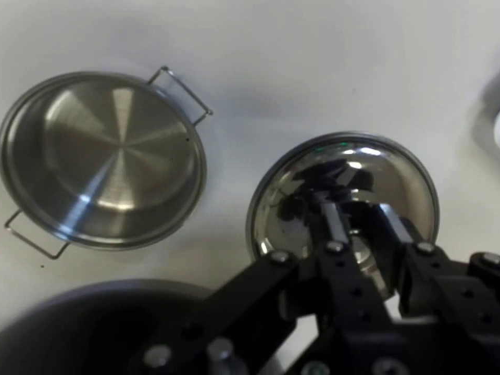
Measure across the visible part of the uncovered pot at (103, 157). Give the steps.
Actual size ≈ 10.2 cm
Edge pixels: (102, 72), (102, 247)
Size in the image = 247 - 72 = 175 px
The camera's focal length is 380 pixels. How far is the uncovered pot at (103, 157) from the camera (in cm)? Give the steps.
Distance = focal length × actual size / size in the image = 380 × 10.2 / 175 = 22.1 cm
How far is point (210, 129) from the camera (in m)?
0.24
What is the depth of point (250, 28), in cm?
21.7
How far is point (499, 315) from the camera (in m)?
0.09
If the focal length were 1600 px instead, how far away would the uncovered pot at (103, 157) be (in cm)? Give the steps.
Distance = focal length × actual size / size in the image = 1600 × 10.2 / 175 = 93.3 cm
